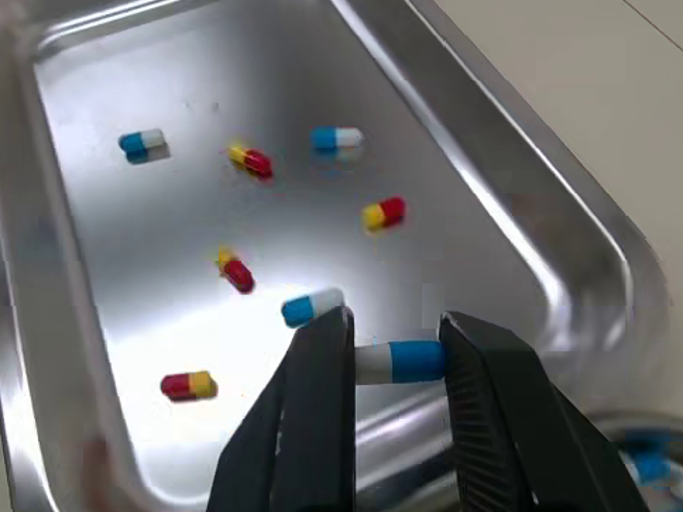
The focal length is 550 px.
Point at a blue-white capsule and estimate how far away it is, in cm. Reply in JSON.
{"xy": [305, 308], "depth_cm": 20.0}
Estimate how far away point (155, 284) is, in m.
0.21
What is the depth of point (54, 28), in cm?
28.6
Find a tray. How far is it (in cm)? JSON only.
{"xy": [210, 44], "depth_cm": 28.4}
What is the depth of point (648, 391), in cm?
18.1
